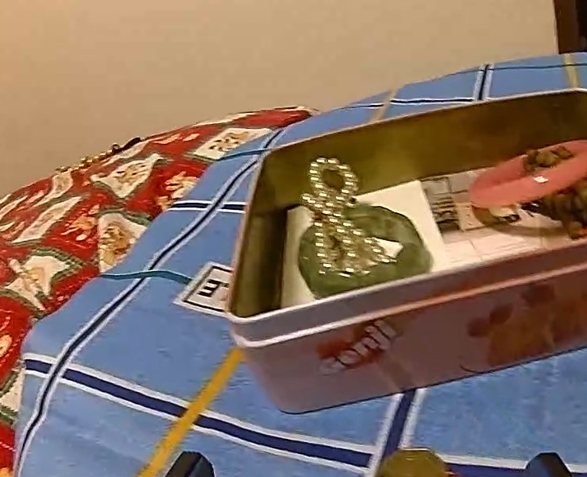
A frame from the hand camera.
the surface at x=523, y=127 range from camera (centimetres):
26
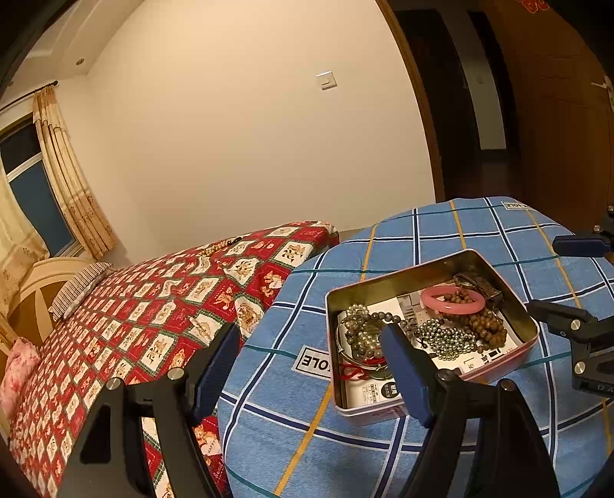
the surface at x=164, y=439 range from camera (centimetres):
4
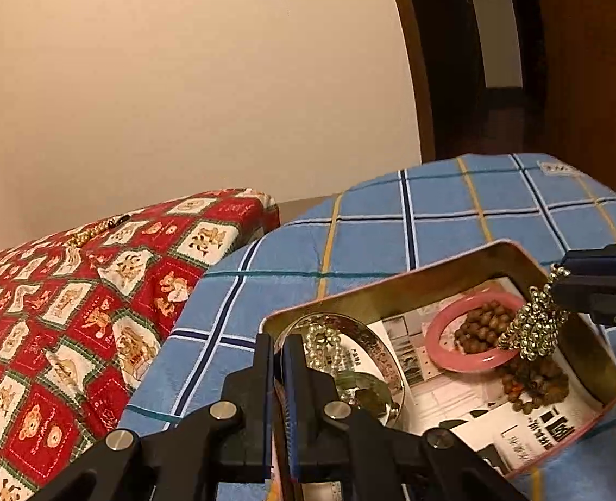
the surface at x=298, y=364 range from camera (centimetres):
10
